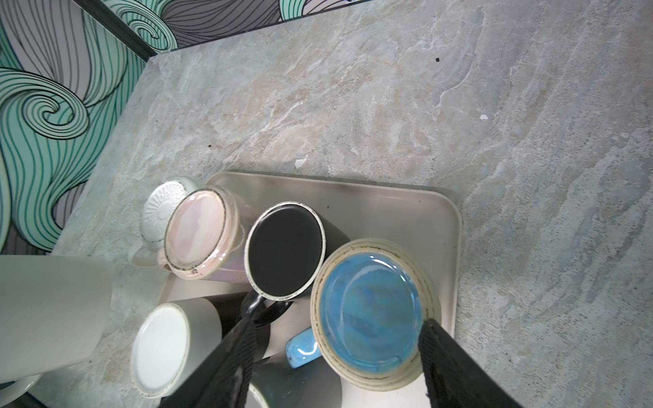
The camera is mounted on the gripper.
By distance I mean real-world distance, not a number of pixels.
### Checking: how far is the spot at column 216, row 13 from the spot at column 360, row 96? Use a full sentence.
The distance separating the spot at column 216, row 13 and the spot at column 360, row 96 is roughly 44.1 centimetres.

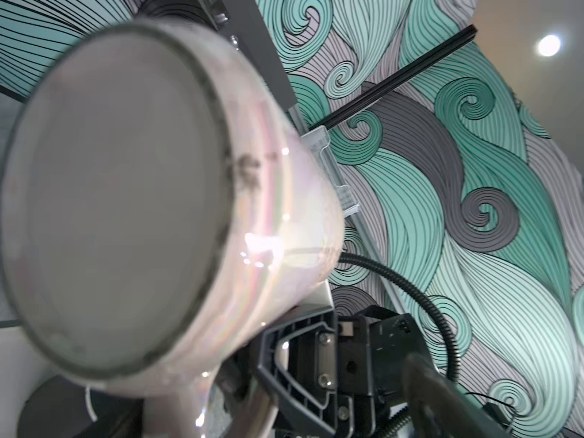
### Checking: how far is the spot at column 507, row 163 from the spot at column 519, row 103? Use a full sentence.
The distance separating the spot at column 507, row 163 and the spot at column 519, row 103 is roughly 15.6 centimetres.

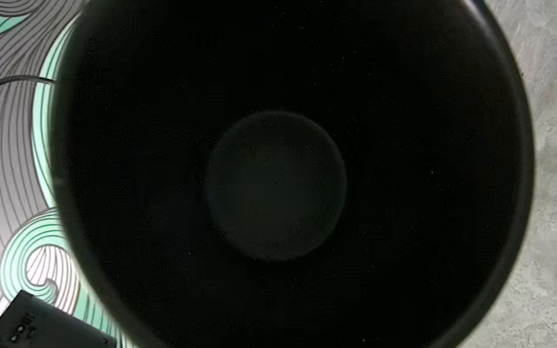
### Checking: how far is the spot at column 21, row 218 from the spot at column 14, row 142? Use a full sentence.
The distance separating the spot at column 21, row 218 and the spot at column 14, row 142 is roughly 10.5 centimetres.

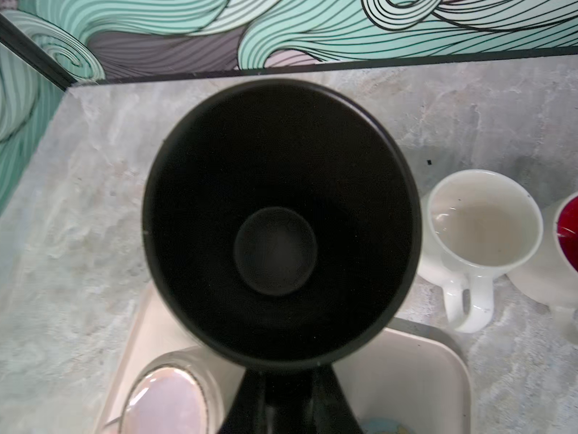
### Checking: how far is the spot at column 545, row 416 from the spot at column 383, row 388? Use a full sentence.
The distance separating the spot at column 545, row 416 and the spot at column 383, row 388 is roughly 13.6 centimetres.

